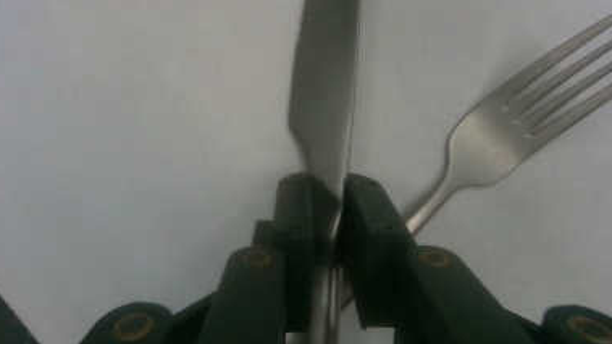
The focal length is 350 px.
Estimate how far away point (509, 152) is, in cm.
11.3
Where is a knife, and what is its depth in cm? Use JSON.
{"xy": [322, 84], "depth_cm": 9.5}
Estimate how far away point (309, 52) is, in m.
0.098
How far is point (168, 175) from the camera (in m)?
0.111
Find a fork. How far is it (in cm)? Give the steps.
Position in the image: (501, 133)
Endpoints: (502, 86), (544, 144)
Apparent span = sqrt((544 - 502)**2 + (144 - 86)**2) = 72 px
Physical span ~ 2.4 cm
Distance = focal length * physical span / apparent span = 350 * 2.4 / 72 = 11.7 cm
